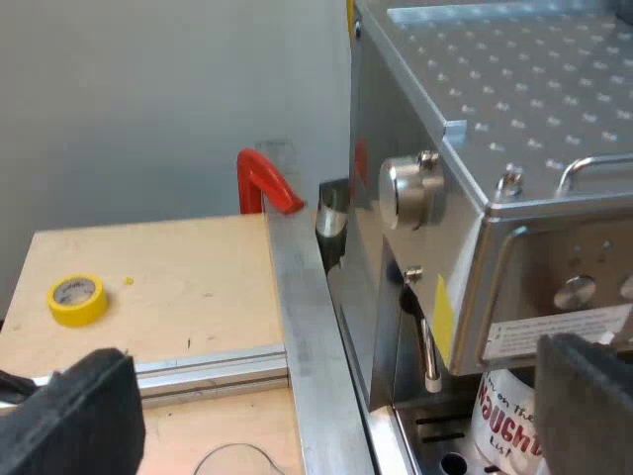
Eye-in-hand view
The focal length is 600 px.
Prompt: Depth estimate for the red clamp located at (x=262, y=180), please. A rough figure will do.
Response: The depth is 0.68 m.

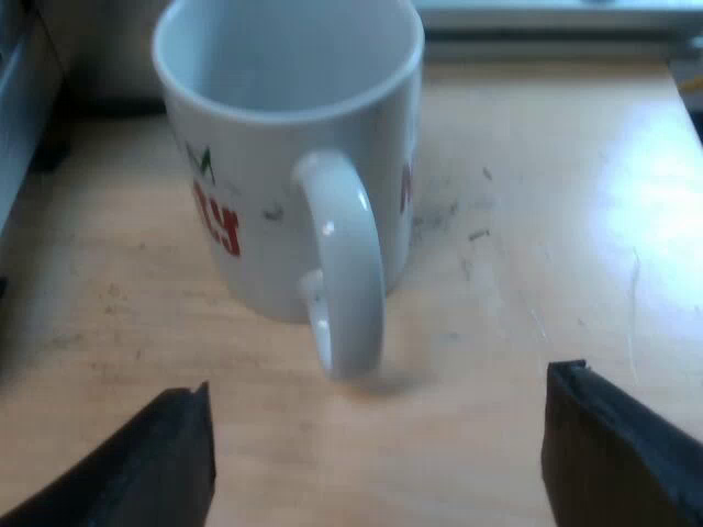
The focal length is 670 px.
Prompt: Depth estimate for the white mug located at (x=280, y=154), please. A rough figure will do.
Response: The depth is 0.19 m.

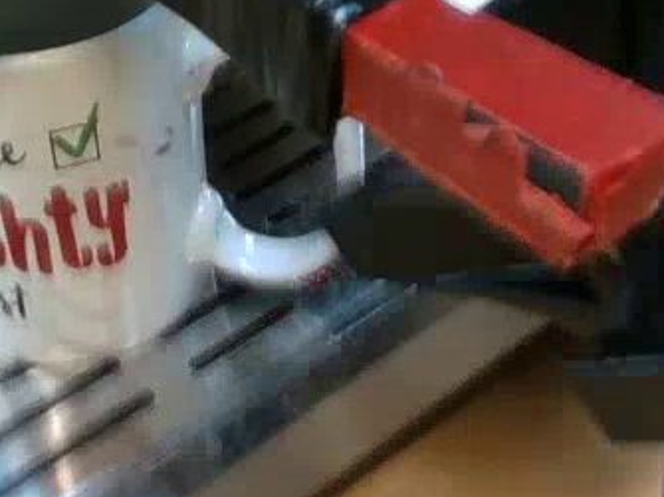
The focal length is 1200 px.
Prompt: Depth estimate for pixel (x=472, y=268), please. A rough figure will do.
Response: The depth is 0.25 m.

